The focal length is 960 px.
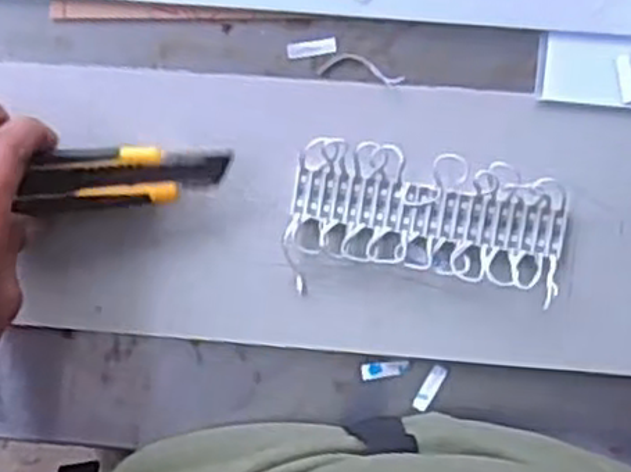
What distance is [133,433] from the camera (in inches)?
19.81

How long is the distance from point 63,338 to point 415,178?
0.205 m

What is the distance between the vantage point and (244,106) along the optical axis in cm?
49.0

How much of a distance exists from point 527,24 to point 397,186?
0.347 ft

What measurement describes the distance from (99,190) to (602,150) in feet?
0.832

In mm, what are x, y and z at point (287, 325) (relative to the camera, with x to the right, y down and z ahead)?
(-15, 47, 497)

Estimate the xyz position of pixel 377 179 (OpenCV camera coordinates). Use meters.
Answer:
(0.031, -0.028, 0.483)

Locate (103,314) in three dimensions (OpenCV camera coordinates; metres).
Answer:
(-0.111, 0.041, 0.499)

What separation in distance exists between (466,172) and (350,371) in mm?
120

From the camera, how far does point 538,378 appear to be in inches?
19.51

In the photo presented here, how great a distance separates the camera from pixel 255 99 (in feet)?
1.610

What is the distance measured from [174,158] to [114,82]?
55 mm

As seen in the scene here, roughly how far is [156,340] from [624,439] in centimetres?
25.1

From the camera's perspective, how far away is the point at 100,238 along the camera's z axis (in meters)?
0.489

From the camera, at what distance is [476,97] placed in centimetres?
48.5

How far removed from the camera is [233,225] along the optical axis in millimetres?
489

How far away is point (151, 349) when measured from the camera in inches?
19.87

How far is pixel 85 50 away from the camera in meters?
0.504
